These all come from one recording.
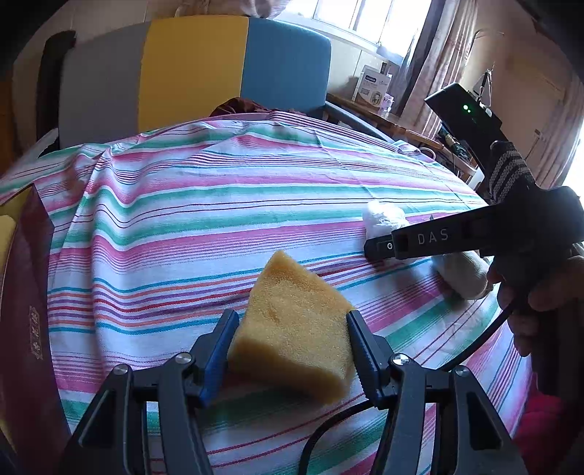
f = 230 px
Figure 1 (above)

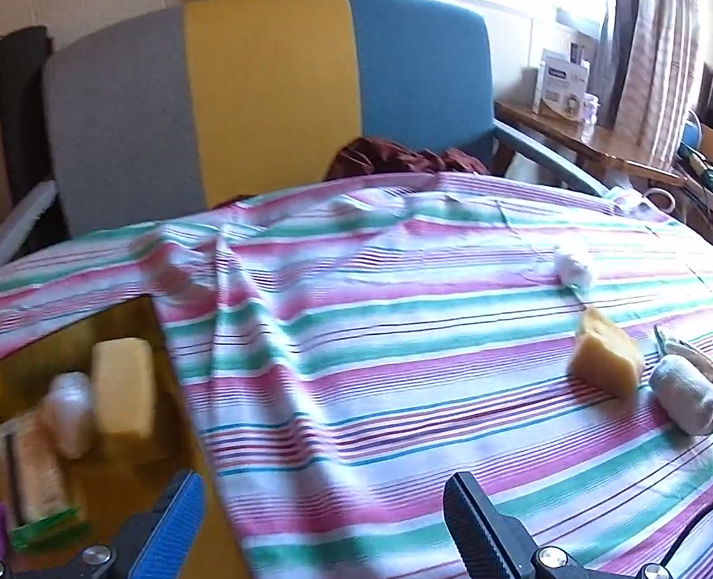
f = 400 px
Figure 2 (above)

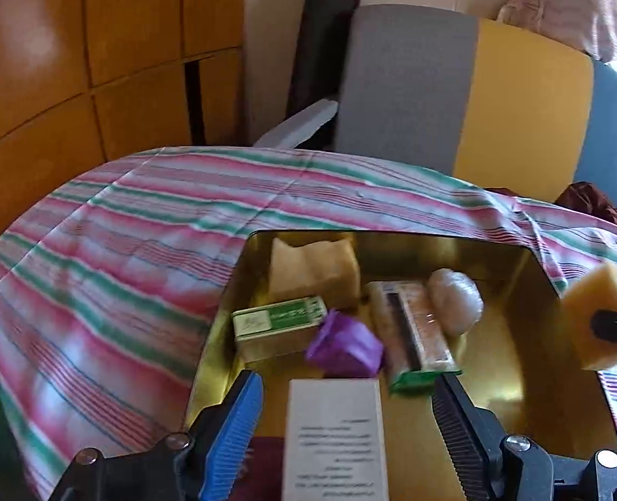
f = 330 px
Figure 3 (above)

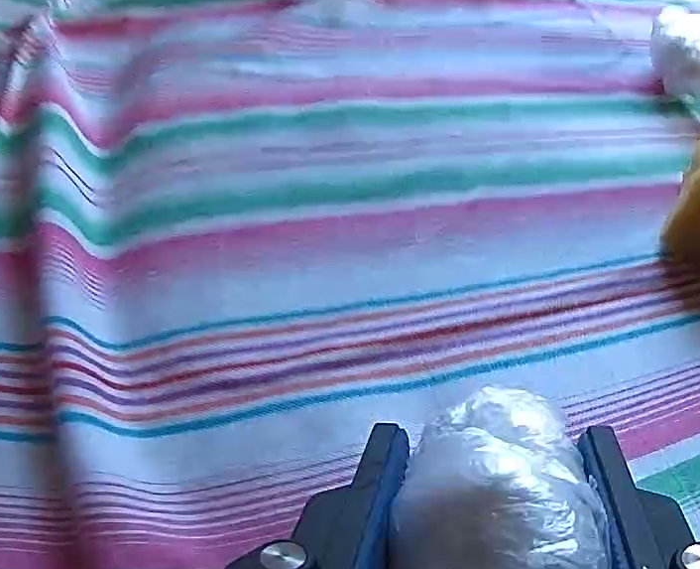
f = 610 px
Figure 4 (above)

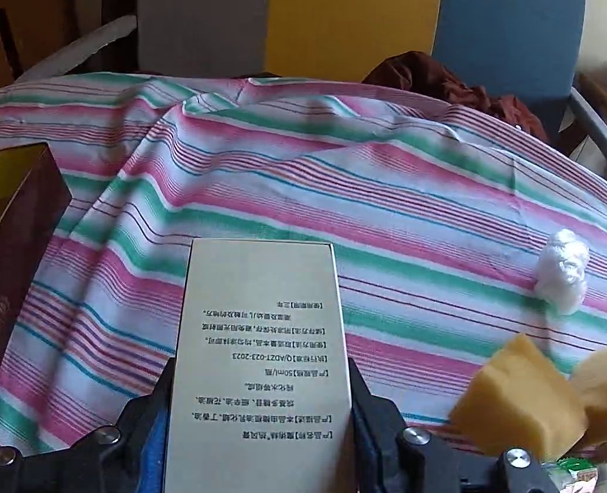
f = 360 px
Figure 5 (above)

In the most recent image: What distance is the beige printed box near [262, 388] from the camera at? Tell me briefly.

About 9.4 cm from the camera.

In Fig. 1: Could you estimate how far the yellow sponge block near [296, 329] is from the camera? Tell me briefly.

9.7 cm from the camera.

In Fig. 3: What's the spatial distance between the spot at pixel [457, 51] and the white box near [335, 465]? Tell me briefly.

It's about 99.2 cm.

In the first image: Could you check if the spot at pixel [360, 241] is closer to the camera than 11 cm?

no

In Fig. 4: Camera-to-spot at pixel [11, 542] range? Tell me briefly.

13.2 cm from the camera.

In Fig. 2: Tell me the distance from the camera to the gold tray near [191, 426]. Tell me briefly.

I'd say 21.9 cm.

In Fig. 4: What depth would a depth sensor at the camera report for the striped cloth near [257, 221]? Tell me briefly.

Looks like 20.5 cm.

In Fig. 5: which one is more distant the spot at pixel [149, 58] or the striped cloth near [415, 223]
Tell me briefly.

The spot at pixel [149, 58] sits farther back.

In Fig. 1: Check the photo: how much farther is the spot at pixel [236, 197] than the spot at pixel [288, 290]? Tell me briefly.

Around 9.3 cm deeper.

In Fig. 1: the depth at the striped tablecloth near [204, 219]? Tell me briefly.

Estimated at 17.2 cm.

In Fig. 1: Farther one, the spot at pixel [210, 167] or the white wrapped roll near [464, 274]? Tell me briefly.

The spot at pixel [210, 167] is deeper.

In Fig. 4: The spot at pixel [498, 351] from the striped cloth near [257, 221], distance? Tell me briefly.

Straight line: 9.1 cm.

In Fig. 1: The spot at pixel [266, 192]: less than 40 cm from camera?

yes

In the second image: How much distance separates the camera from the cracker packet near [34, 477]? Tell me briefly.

16.1 cm, roughly.

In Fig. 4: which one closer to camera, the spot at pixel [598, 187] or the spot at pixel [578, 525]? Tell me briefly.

The spot at pixel [578, 525], I think.

